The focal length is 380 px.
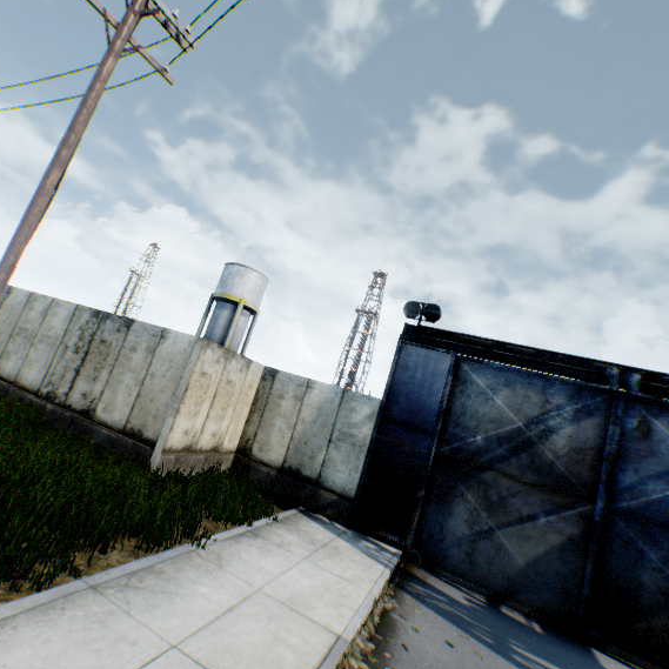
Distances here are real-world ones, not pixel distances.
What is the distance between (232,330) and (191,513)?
2480cm

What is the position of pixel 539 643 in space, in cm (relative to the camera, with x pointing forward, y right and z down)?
(752, 399, 607)

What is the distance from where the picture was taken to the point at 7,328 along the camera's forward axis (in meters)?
12.2

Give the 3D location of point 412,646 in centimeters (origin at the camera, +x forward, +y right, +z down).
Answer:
(588, 119, 485)

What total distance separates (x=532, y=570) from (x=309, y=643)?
6720mm

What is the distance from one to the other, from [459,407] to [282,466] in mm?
5479

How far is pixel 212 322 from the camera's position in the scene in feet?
105

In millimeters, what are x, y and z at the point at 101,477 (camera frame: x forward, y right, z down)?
(7448, -4724, 2921)

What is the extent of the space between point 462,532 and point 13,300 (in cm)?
1581

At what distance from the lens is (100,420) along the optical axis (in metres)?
9.89

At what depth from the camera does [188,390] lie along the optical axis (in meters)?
9.44

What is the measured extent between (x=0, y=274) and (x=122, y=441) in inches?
204

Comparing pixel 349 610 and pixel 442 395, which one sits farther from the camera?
pixel 442 395

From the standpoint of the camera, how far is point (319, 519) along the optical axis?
1025cm

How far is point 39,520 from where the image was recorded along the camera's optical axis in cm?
501

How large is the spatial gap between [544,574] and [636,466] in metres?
3.30

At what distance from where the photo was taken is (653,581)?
8.34m

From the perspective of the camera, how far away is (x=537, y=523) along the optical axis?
9226 millimetres

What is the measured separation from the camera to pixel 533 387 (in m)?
10.1

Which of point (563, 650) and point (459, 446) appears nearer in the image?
point (563, 650)

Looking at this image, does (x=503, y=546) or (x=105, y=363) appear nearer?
(x=503, y=546)

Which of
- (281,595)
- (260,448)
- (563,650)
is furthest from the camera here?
(260,448)

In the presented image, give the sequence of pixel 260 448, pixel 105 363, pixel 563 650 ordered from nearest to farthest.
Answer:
pixel 563 650
pixel 105 363
pixel 260 448
